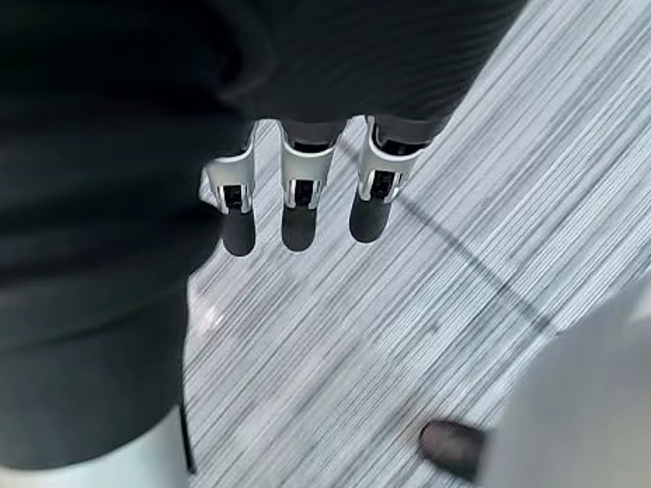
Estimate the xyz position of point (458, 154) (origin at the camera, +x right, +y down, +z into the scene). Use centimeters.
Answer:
(17.6, -11.9, 61.5)

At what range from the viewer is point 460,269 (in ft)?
1.876

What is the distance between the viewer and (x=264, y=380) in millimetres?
573

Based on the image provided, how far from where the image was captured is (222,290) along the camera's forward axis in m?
0.629

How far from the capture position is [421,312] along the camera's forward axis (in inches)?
22.28

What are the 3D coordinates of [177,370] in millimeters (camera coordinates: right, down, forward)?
(-26, 22, 70)

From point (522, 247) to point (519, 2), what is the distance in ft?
1.771

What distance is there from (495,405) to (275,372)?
0.275 meters

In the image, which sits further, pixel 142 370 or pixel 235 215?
pixel 235 215

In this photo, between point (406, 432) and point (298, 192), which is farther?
point (406, 432)

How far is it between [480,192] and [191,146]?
58.0cm

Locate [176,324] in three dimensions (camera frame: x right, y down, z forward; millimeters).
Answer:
(-25, 14, 68)

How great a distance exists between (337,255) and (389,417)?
224mm

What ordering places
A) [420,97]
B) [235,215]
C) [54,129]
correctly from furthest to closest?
[235,215]
[420,97]
[54,129]

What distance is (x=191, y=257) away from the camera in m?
0.064

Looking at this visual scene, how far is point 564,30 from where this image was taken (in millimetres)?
630

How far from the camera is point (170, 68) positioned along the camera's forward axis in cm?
5.2

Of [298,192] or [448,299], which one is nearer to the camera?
[298,192]

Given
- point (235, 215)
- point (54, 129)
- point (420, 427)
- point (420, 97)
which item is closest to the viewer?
point (54, 129)

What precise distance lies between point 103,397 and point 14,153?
0.037m

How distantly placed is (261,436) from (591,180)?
20.82 inches

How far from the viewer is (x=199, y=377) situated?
59.2cm

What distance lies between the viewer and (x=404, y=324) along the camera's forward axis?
0.565 metres
